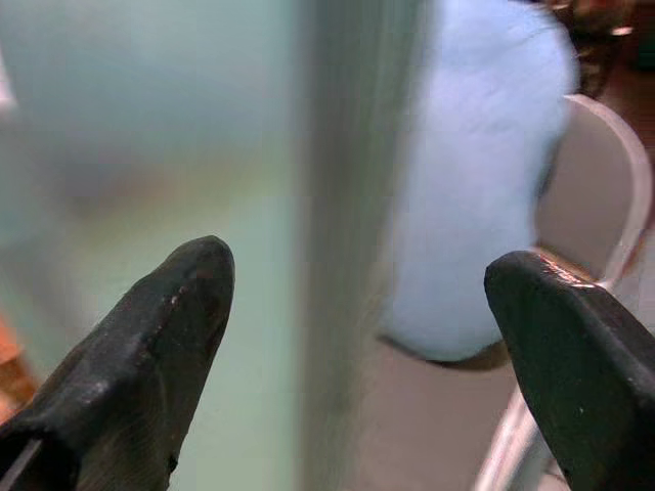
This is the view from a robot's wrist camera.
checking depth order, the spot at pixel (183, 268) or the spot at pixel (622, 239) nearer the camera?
The spot at pixel (183, 268)
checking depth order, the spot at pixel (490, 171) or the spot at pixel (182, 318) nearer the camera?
The spot at pixel (182, 318)
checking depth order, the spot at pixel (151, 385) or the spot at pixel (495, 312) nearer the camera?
The spot at pixel (151, 385)
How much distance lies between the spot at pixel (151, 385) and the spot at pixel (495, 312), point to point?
78 millimeters
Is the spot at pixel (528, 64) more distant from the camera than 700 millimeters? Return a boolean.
False
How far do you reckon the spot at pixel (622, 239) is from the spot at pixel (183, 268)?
571 millimeters
